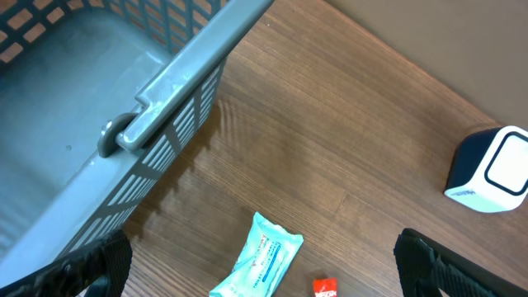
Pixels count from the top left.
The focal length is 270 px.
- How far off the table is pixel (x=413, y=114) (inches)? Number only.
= 0.0
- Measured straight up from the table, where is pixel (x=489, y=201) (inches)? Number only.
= 2.1
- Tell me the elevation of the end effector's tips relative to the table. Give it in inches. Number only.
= 11.6
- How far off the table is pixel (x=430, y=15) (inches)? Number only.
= 3.4
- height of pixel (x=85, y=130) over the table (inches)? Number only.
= 1.1
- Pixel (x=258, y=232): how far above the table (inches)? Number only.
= 0.7
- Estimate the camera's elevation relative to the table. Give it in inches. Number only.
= 15.5
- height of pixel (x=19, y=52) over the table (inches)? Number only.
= 1.4
